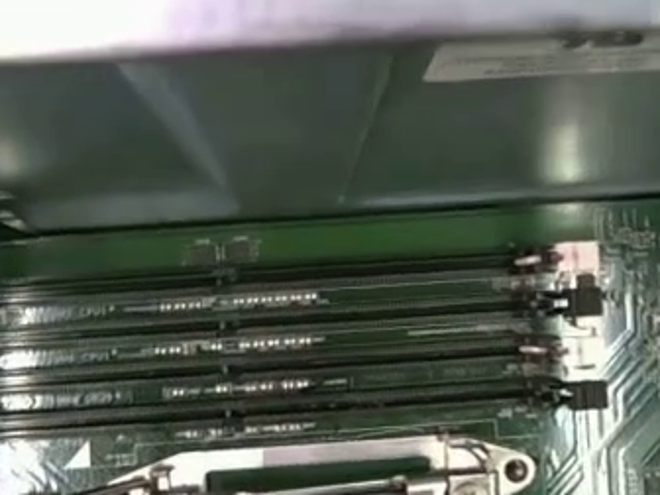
Point <317, 222>: more than 30 cm from the lens or not?
Answer:
no
which of point <46, 181> and point <126, 344> does the camera see from farther away
Answer:
My answer is point <126, 344>.
Does point <87, 256> lie beyond 30 cm of the camera?
Answer:
no
Looking at this photo, what's the depth of point <588, 334>? Roughly is fine.
Answer:
Point <588, 334> sits about 17 cm away.
In this picture, how far from the camera is point <657, 299>? Roughly is fine.
Answer:
Its depth is about 19 cm.
Give an estimate of the distance between point <427, 274> and point <317, 222>. Roughly is fine.
Answer:
About 3 cm, straight-line.
